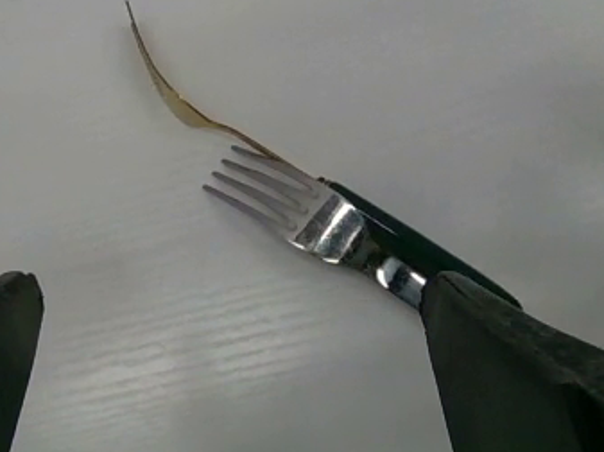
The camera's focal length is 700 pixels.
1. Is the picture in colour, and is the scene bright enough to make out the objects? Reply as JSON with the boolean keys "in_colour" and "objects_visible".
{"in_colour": true, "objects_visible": true}
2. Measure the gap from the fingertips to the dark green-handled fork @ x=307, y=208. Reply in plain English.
The fingertips are 0.121 meters from the dark green-handled fork @ x=307, y=208.
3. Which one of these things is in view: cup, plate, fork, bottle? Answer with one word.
Fork
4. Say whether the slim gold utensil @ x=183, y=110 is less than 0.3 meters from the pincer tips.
Yes
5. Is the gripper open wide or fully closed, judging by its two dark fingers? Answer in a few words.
Open wide
